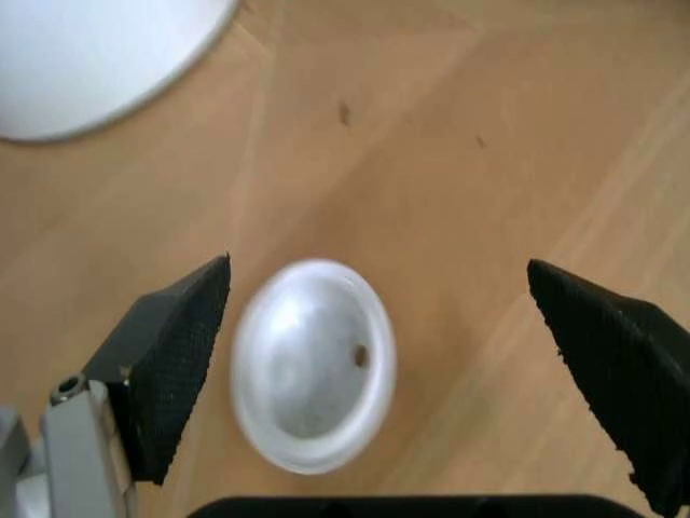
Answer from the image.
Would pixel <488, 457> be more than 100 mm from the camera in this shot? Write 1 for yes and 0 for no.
1
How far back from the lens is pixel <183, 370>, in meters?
Estimated at 0.088 m.
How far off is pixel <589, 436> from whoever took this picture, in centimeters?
23.3 cm.
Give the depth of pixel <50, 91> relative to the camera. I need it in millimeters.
347 mm or so.
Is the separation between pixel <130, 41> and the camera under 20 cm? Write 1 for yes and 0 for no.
0
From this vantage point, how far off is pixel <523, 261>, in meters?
About 0.281 m from the camera.
